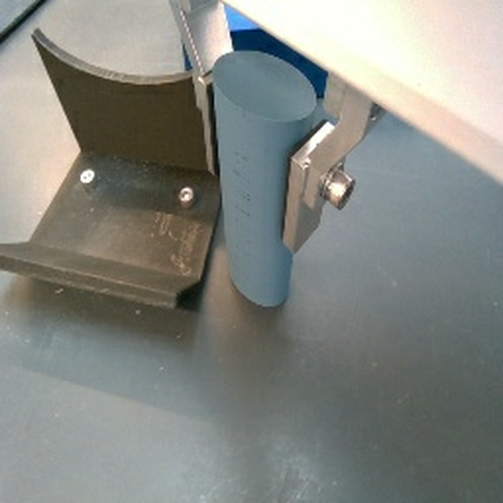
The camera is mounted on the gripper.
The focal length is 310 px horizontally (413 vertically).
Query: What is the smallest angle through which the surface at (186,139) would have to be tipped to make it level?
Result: 89°
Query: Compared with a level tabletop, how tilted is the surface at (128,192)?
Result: 0°
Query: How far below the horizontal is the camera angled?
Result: 54°
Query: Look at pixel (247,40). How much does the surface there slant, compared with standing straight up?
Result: 8°
